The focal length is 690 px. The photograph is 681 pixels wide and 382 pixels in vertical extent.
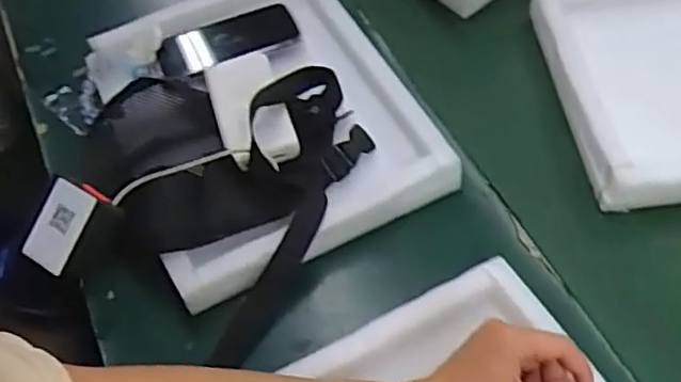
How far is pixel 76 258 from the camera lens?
65.8 centimetres

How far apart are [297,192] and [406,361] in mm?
183

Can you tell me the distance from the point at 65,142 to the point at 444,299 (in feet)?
1.473

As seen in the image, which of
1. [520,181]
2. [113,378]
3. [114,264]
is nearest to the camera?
[113,378]

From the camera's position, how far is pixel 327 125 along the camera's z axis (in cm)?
69.4

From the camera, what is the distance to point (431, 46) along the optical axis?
89.1 centimetres

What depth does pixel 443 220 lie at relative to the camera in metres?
0.682

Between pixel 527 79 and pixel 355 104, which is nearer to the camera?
pixel 355 104

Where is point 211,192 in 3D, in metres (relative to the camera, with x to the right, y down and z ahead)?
(-0.126, 0.002, 0.675)

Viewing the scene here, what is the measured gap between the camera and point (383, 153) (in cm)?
68.4

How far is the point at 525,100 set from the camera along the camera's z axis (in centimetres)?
89.6

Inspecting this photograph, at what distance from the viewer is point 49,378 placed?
1.440ft

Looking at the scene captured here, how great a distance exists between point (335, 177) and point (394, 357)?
0.607ft

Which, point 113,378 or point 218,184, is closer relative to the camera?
point 113,378

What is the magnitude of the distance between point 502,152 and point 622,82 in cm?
17.9

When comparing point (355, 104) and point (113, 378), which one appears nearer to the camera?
point (113, 378)

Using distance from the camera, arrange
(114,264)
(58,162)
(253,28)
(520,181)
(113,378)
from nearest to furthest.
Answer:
(113,378), (114,264), (58,162), (253,28), (520,181)

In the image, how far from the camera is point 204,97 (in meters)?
0.742

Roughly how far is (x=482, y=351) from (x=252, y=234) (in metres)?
0.237

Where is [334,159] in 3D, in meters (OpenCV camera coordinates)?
(-0.006, -0.031, 0.676)

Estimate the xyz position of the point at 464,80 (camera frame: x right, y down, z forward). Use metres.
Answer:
(0.164, -0.146, 0.915)

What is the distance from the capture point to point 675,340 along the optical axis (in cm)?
69.6

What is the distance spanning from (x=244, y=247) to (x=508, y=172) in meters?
0.489
